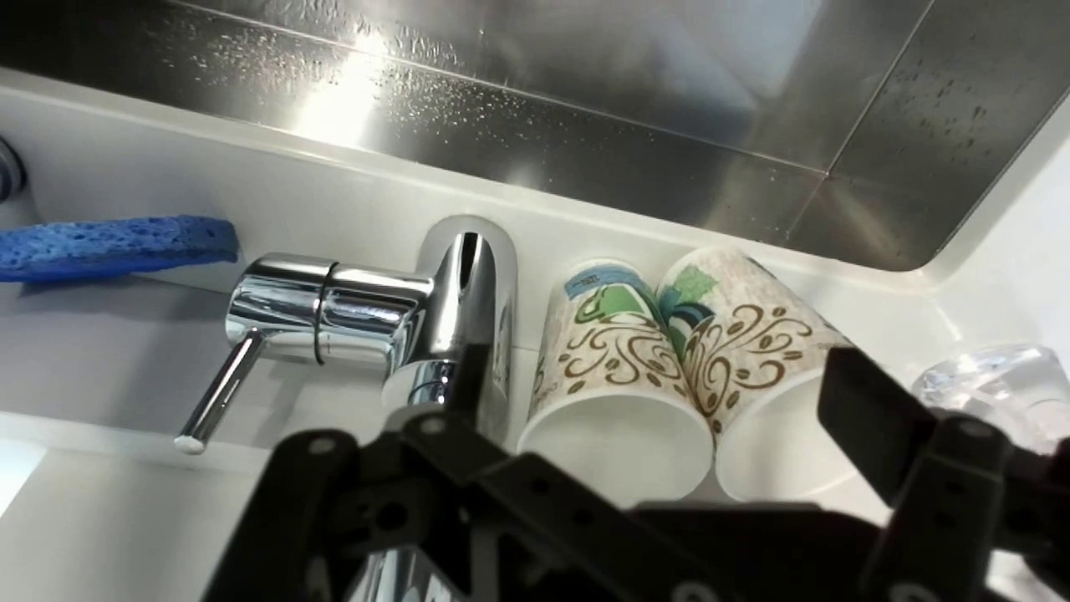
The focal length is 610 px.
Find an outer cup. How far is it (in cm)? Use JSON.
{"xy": [619, 427], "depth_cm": 32.1}
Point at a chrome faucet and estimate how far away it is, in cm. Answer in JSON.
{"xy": [321, 312], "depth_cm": 26.3}
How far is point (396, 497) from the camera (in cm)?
11.3
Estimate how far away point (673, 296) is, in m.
0.323
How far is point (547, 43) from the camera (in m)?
0.439
